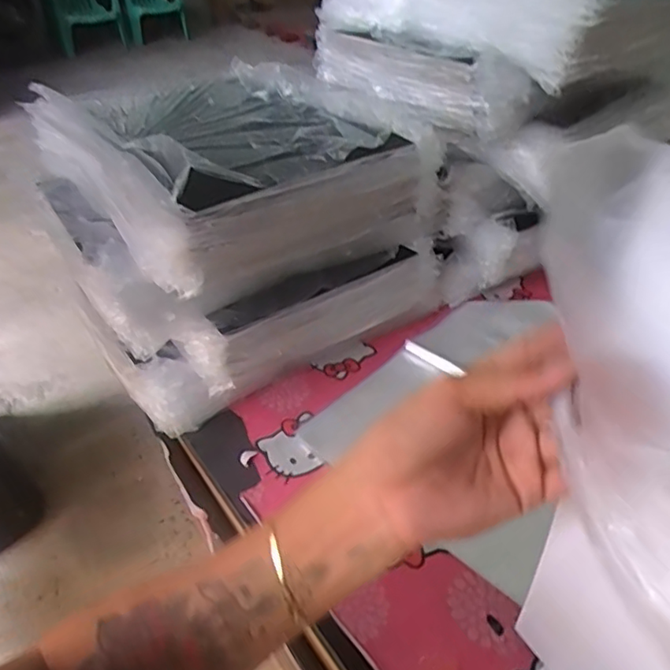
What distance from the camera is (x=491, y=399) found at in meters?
0.28

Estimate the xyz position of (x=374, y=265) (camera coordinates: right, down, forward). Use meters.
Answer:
(0.043, -0.077, 0.649)

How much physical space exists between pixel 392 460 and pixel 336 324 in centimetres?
37.3

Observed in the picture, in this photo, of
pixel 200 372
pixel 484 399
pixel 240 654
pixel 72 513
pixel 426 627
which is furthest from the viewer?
pixel 72 513

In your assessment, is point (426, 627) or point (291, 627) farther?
point (426, 627)

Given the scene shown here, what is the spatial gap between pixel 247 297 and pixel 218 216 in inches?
5.30

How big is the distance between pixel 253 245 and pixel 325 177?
0.322ft

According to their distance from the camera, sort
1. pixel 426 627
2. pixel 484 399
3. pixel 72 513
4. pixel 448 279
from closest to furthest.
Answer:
pixel 484 399, pixel 426 627, pixel 448 279, pixel 72 513

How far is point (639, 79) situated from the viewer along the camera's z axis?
72.3 centimetres

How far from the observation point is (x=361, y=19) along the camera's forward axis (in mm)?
815

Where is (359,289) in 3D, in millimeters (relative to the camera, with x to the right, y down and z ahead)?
(26, -49, 641)

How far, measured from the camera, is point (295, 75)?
0.81m

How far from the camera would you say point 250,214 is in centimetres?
50.6

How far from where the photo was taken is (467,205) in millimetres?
725

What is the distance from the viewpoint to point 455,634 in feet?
1.51

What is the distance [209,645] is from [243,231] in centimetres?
32.2

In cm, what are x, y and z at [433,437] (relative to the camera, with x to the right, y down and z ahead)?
(4.6, 4.8, 27.7)

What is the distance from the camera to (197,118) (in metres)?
0.69

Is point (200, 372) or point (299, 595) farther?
point (200, 372)

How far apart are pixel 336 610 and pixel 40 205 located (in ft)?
1.78

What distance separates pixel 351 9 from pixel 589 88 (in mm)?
364

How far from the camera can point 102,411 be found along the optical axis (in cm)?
195.5

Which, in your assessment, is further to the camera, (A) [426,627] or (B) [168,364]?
(B) [168,364]
